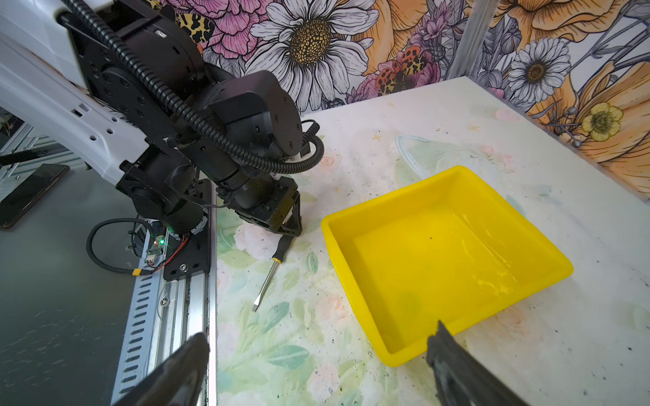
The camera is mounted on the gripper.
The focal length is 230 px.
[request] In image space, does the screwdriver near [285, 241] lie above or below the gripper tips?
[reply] above
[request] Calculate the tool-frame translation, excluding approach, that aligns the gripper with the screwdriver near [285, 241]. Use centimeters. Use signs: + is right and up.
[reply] (-5.0, -11.6)
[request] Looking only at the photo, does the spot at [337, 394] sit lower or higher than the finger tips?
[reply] lower
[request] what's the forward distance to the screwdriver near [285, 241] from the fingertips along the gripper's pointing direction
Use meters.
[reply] 0.248
